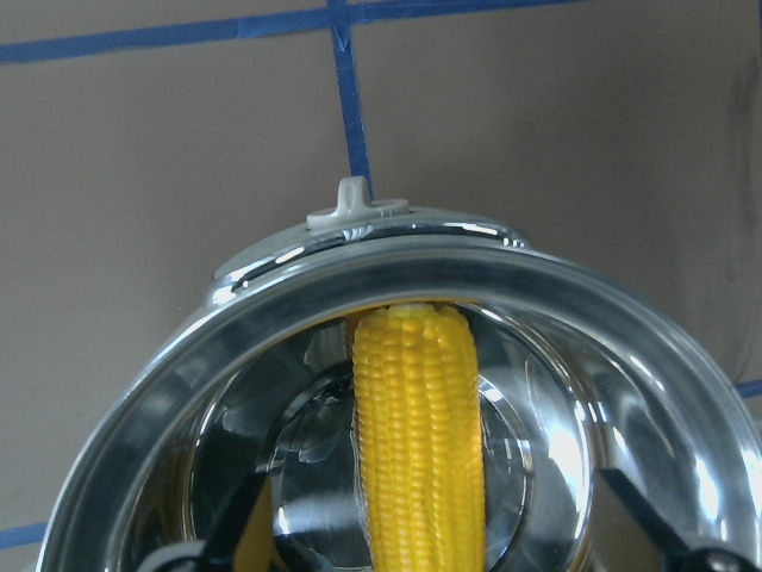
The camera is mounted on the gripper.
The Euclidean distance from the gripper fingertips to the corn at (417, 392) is 50 mm.
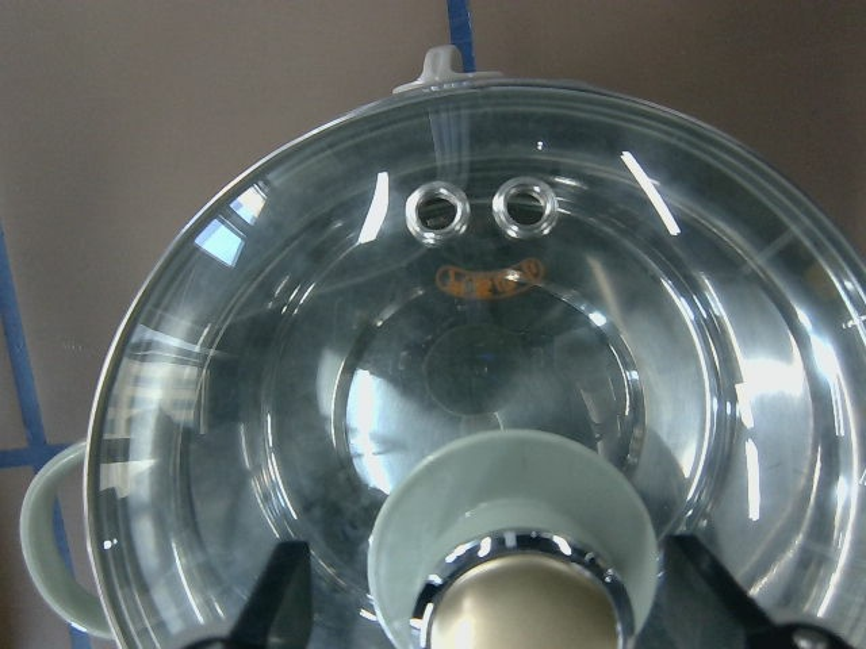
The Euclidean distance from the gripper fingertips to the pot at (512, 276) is 125 mm.
